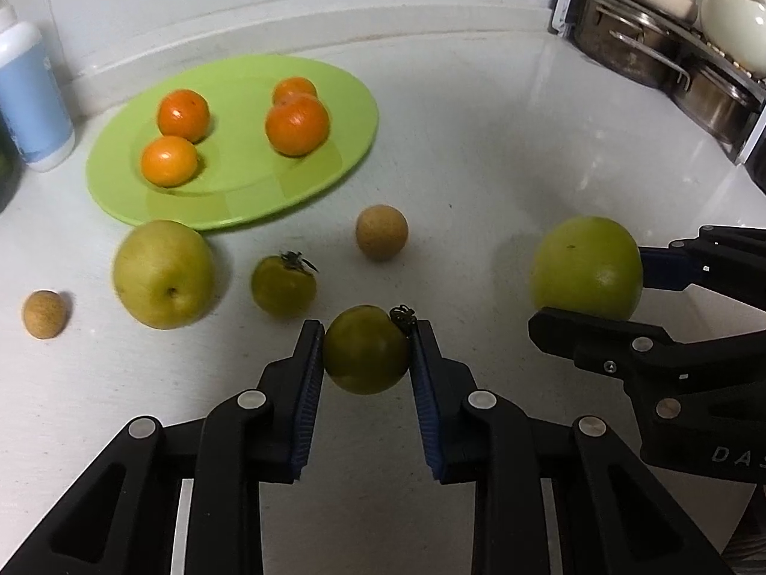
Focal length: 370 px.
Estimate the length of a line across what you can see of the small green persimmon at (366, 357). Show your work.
True size ≈ 2.9 cm
Opposite edges: (366, 304), (366, 395)
Size in the image = 395 − 304 = 91 px
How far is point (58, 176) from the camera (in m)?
0.23
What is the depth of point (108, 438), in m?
0.12
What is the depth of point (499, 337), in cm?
16.7
